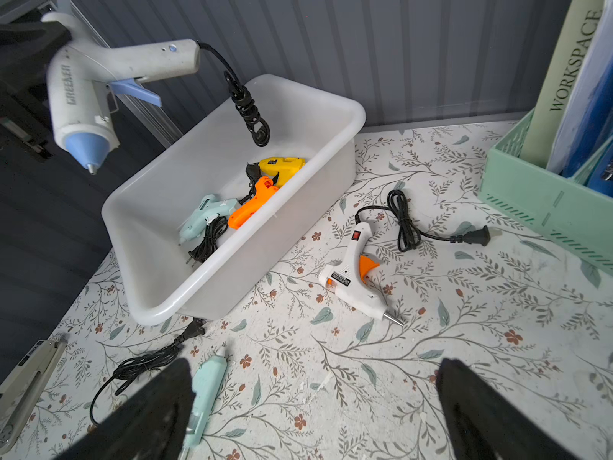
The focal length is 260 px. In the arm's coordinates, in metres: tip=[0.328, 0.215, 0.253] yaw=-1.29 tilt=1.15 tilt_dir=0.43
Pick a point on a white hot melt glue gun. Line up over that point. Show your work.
White hot melt glue gun: at (342, 276)
Spot straight below the gripper: (392, 419)
Gap right in the picture ≈ -0.042 m
Gap up in the picture ≈ 0.151 m
Picture right, in the arm's axes = (cos(yaw), sin(yaw)) = (cos(-1.29), sin(-1.29)) = (0.277, -0.961)
Picture up, in the arm's axes = (-sin(yaw), cos(yaw)) = (0.961, 0.277)
Move = gap right × picture right + gap up × picture up = -0.042 × (0.277, -0.961) + 0.151 × (0.961, 0.277) = (0.133, 0.082) m
Goal = tip + move = (0.328, 0.215) + (0.133, 0.082) = (0.461, 0.297) m
Distance to move = √(0.133² + 0.082²) = 0.156 m
Lined up already (within 0.02 m)? 0.156 ≥ 0.02, so no
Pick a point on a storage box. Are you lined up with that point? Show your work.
Storage box: at (316, 120)
Spot straight below the gripper: (392, 419)
Gap right in the picture ≈ -0.058 m
Gap up in the picture ≈ 0.409 m
Picture right, in the arm's axes = (cos(yaw), sin(yaw)) = (cos(-1.29), sin(-1.29)) = (0.277, -0.961)
Picture up, in the arm's axes = (-sin(yaw), cos(yaw)) = (0.961, 0.277)
Move = gap right × picture right + gap up × picture up = -0.058 × (0.277, -0.961) + 0.409 × (0.961, 0.277) = (0.377, 0.169) m
Goal = tip + move = (0.328, 0.215) + (0.377, 0.169) = (0.705, 0.384) m
Distance to move = √(0.377² + 0.169²) = 0.413 m
Lined up (within 0.02 m)? 0.413 ≥ 0.02, so no
